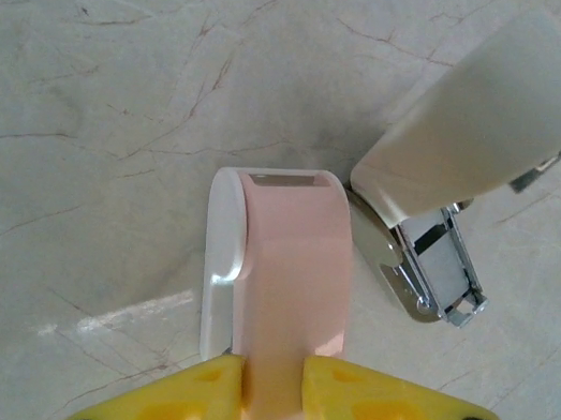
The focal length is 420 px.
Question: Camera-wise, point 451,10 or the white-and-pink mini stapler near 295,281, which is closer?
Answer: the white-and-pink mini stapler near 295,281

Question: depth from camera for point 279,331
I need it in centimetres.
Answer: 8.7cm or so.

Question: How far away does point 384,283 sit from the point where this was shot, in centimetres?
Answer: Estimated at 13.5cm.

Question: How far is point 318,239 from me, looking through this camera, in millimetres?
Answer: Depth: 88mm.

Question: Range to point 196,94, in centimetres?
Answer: 10.0cm.

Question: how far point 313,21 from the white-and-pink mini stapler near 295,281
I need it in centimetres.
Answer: Best guess: 6.4cm.

